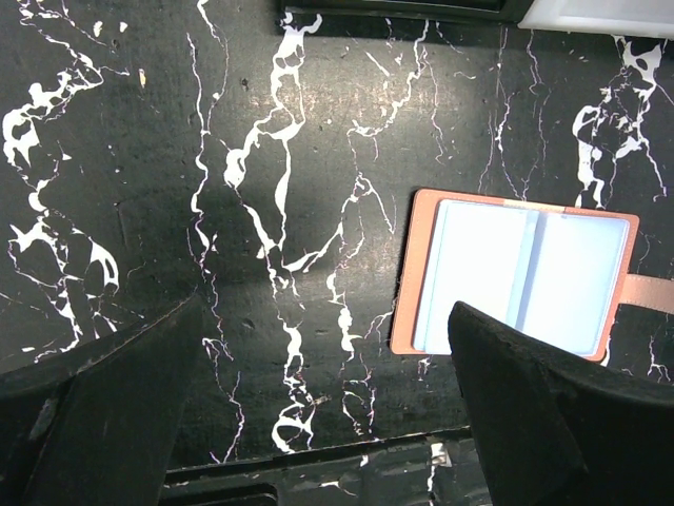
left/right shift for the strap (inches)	right: 8.6
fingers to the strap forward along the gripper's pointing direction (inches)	3.3
